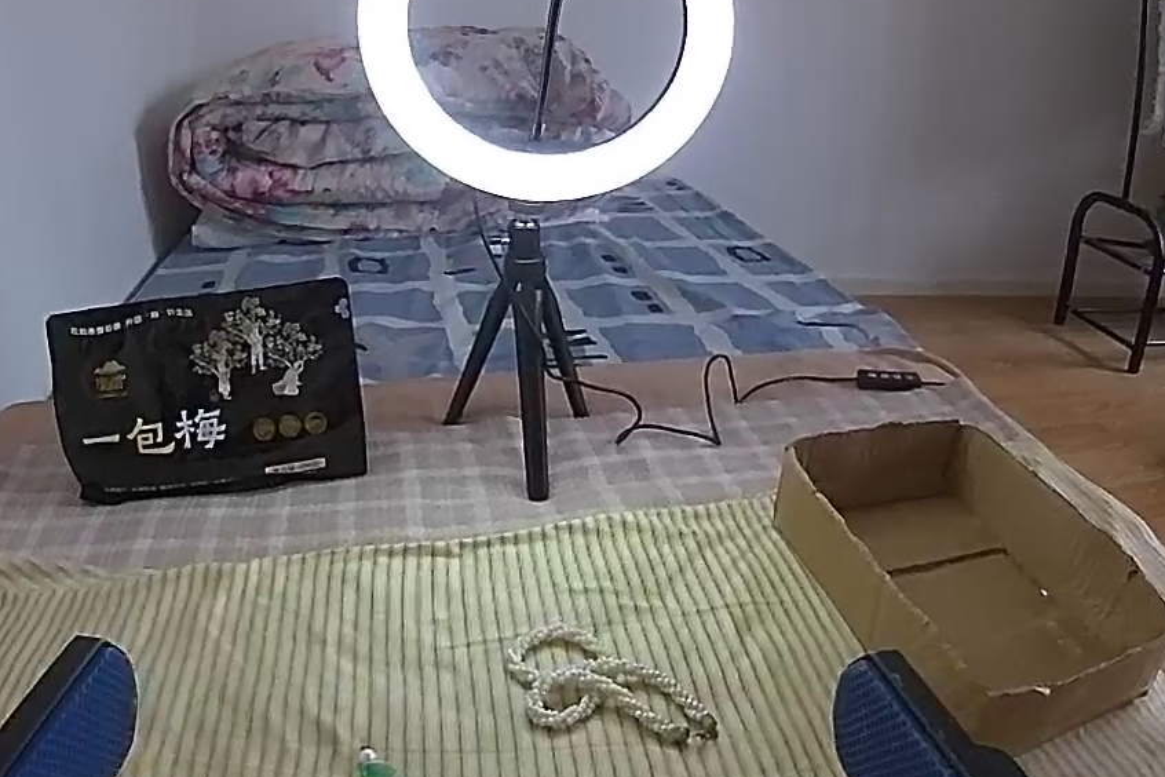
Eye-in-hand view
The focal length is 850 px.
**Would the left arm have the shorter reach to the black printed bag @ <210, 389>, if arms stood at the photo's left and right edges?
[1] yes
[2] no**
[1] yes

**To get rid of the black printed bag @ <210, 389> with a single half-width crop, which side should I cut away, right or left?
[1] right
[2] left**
[2] left

